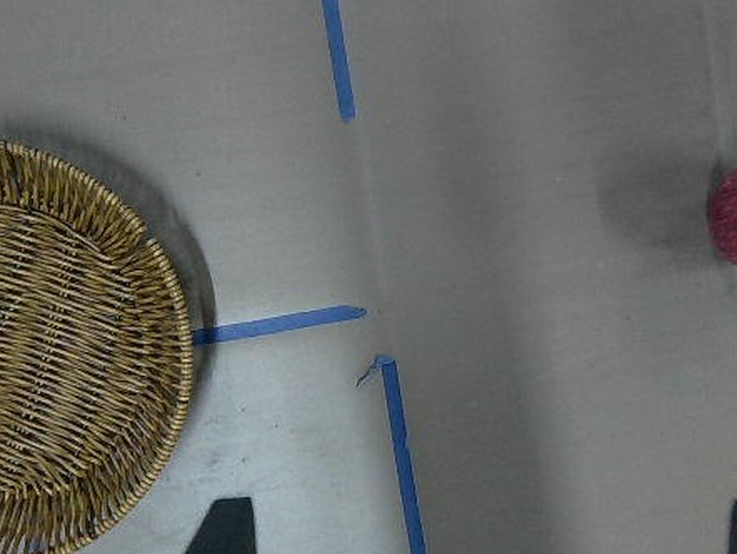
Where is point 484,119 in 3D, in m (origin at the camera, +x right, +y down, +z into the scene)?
(0.074, -0.100, 0.486)

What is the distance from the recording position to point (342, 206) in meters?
0.487

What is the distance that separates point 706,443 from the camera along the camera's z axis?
0.504 meters

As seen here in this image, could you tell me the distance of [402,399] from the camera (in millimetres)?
496

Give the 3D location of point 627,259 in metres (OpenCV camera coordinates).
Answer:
(0.169, -0.011, 0.495)

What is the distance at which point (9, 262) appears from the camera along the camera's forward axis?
1.569 feet

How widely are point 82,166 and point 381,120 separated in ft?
0.605

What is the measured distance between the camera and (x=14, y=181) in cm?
46.3

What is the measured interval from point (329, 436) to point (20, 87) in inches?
11.21

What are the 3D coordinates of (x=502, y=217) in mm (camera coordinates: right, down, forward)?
(86, -38, 490)

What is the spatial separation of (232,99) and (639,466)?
354 millimetres

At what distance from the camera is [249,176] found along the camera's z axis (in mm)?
484

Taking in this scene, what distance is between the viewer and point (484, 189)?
489 millimetres

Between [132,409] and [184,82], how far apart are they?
0.203 meters

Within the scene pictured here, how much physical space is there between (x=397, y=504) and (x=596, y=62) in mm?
312

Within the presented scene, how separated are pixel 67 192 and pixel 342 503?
0.254 metres

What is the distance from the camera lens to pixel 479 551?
1.653 ft

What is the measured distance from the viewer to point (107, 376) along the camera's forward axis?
484mm
